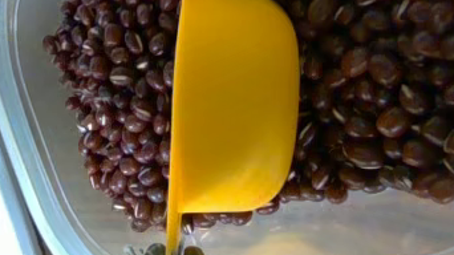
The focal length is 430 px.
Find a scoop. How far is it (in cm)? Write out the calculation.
Location: (235, 75)
Endpoints: (172, 123), (295, 131)
Apparent size = √((295 − 172)² + (131 − 123)²) = 123 px
Real size ≈ 2.9 cm
Depth = focal length × real size ÷ apparent size = 430 × 2.9 ÷ 123 = 10.1 cm
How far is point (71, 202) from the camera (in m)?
0.157
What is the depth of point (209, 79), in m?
0.096
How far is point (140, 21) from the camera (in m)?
0.129
